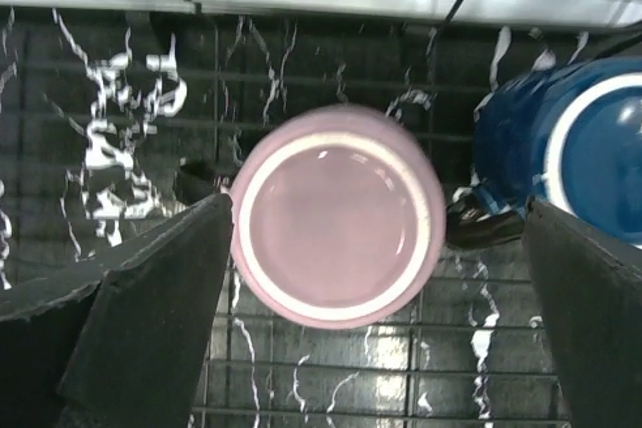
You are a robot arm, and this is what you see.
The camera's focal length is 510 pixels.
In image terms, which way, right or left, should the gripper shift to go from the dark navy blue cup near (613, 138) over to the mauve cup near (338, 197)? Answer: left
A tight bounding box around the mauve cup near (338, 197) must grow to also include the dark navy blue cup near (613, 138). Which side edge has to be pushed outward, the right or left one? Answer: right
